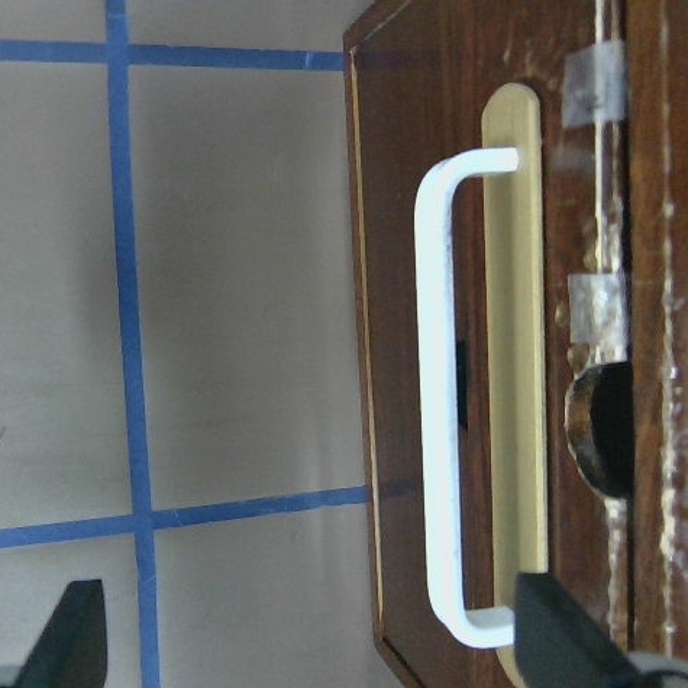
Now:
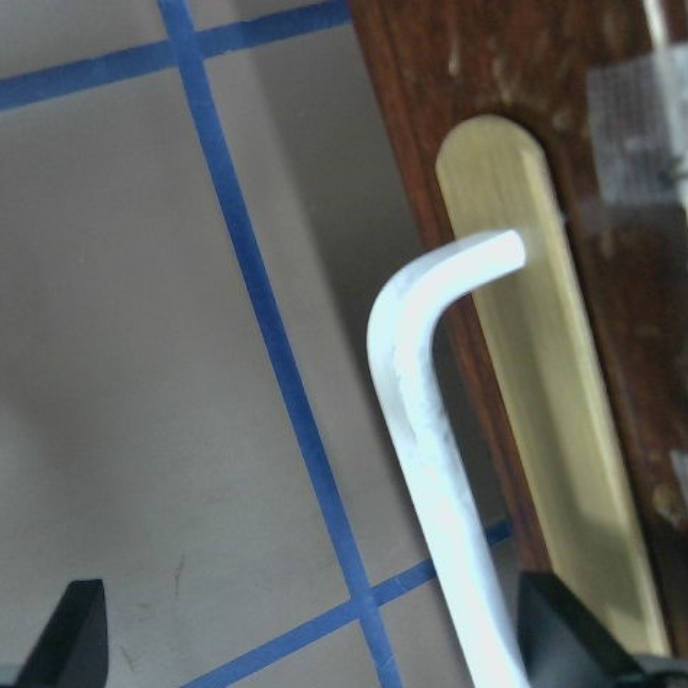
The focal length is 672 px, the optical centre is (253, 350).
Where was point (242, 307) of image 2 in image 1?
[107, 253]
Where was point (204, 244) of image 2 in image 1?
[90, 197]
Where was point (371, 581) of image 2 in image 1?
[154, 506]
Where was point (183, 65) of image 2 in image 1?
[111, 64]
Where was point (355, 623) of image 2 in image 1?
[131, 535]
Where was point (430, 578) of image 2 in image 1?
[206, 522]
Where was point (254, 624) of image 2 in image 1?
[45, 504]
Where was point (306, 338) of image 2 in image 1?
[152, 293]
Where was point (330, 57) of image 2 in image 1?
[230, 90]
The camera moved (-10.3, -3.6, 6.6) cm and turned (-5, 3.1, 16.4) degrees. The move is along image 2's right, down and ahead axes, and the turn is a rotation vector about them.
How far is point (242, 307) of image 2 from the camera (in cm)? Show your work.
Match in image 1: (107, 253)
Lens distortion: small
With the camera's turn undone = (107, 253) rotated by (5, -3.1, -16.4) degrees = (36, 243)
Shift in x = 36 - 242 = -206 px
Pixels from centre = 36 - 253 = -217 px
Depth = (focal length * move right - pixels from centre * move ahead) / shift = (672 * (-10.3) - (-217) * 6.6) / (-206) = (-6921.6 - (-1432.2)) / (-206) = -5489.4 / (-206) = 26.6 cm
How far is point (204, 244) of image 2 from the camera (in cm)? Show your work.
Match in image 1: (90, 197)
Lens distortion: small
With the camera's turn undone = (90, 197) rotated by (5, -3.1, -16.4) degrees = (1, 192)
Shift in x = 1 - 204 = -203 px
Pixels from centre = 1 - 253 = -252 px
Depth = (focal length * move right - pixels from centre * move ahead) / shift = (672 * (-10.3) - (-252) * 6.6) / (-203) = (-6921.6 - (-1663.2)) / (-203) = -5258.4 / (-203) = 25.9 cm
